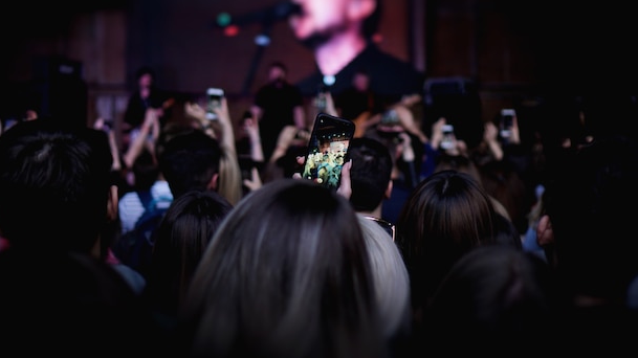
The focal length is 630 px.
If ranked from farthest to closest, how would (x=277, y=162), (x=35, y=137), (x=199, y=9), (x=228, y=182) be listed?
(x=199, y=9)
(x=277, y=162)
(x=228, y=182)
(x=35, y=137)

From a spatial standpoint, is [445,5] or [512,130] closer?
[512,130]

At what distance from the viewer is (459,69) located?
372 inches

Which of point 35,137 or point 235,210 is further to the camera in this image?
point 35,137

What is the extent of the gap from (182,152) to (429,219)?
1402 millimetres

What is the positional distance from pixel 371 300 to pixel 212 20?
8.07 m

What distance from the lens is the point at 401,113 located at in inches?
241

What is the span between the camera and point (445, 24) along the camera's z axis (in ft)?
30.8

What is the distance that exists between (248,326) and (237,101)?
7944mm

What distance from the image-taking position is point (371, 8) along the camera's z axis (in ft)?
29.5

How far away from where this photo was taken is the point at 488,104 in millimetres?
9464

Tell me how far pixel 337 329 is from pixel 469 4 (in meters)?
8.94

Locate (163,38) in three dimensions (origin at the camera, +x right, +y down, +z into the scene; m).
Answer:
(-2.13, -1.93, 8.63)

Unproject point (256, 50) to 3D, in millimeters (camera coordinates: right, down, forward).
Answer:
(-892, -1821, 8927)

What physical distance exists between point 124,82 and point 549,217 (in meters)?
7.81

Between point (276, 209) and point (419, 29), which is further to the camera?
point (419, 29)

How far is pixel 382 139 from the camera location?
4.22 metres

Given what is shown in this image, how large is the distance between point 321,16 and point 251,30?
101cm

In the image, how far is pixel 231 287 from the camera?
127 cm

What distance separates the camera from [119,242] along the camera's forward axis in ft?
10.6

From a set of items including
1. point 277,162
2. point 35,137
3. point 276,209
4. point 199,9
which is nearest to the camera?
point 276,209

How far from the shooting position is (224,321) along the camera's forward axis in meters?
1.24

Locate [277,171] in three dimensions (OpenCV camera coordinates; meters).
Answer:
(-0.27, -0.05, 4.05)
